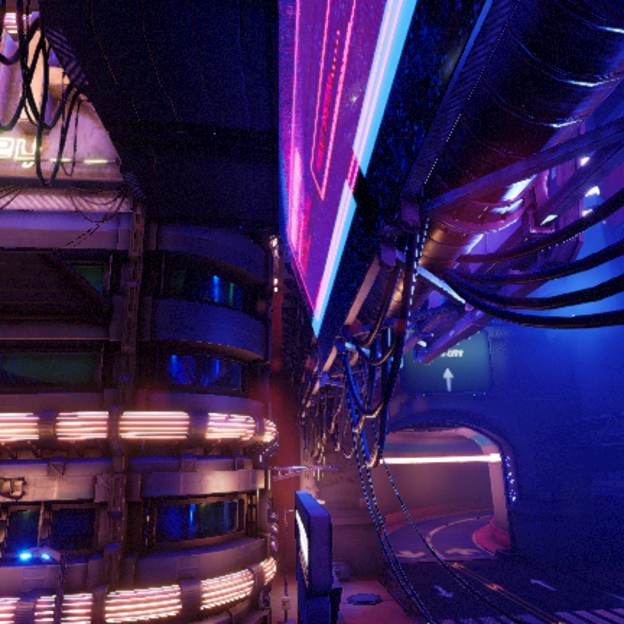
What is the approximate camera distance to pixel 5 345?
1463 centimetres

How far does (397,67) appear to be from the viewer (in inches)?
176

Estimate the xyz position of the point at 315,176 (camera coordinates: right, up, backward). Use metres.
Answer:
(0.09, 2.37, -8.48)

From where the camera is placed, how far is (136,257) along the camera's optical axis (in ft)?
49.6

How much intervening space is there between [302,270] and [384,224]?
268 inches

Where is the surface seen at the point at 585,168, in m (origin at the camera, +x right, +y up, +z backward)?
(2.98, 1.54, -5.04)

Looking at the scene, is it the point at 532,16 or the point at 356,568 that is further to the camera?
the point at 356,568

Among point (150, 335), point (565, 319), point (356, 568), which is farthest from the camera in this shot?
point (356, 568)

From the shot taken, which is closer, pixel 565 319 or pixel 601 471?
pixel 565 319

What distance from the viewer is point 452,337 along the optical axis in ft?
34.5

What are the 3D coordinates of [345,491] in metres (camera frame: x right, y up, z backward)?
(2.61, -13.63, -33.74)

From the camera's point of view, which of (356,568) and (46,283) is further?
(356,568)

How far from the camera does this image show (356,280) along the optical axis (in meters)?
7.86

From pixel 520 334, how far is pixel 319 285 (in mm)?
32630

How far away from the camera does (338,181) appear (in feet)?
23.7

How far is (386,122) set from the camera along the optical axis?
16.5 ft

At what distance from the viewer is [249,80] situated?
33.1 ft

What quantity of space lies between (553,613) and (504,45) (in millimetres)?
28449

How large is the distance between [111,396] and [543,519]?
3362cm

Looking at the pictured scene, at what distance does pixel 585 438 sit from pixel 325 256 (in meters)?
32.6

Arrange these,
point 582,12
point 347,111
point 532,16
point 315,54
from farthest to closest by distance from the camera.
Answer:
1. point 315,54
2. point 347,111
3. point 532,16
4. point 582,12

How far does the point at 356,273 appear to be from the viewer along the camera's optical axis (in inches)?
305

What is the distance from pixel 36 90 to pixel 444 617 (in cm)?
2857
